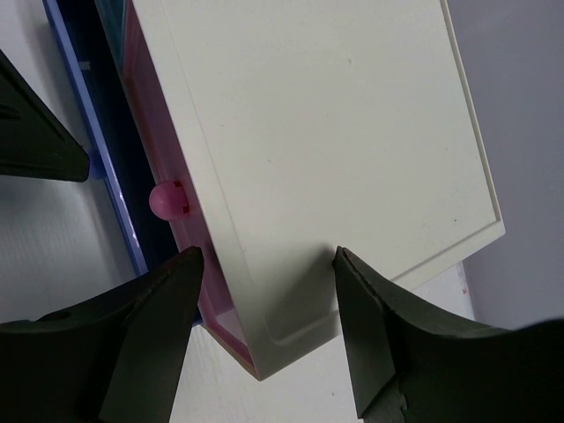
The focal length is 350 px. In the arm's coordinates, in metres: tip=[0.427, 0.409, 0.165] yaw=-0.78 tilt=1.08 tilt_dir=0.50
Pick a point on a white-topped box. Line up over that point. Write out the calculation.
White-topped box: pixel (336, 132)
Going straight down, the gripper lands at: (267, 255)
Offset right in the image ≈ 0.024 m
Offset up in the image ≈ 0.054 m
Image right, in the arm's axes = (cos(yaw), sin(yaw)) = (cos(-0.78), sin(-0.78)) = (0.711, -0.703)
Image up, in the arm's axes = (-sin(yaw), cos(yaw)) = (0.703, 0.711)
Move = offset right · image right + offset up · image up = 0.024 · (0.711, -0.703) + 0.054 · (0.703, 0.711) = (0.055, 0.022) m
New position = tip + move = (0.427, 0.409) + (0.055, 0.022) = (0.482, 0.431) m
Distance to move = √(0.055² + 0.022²) = 0.059 m
Already lined up (within 0.02 m)? 0.059 ≥ 0.02, so no
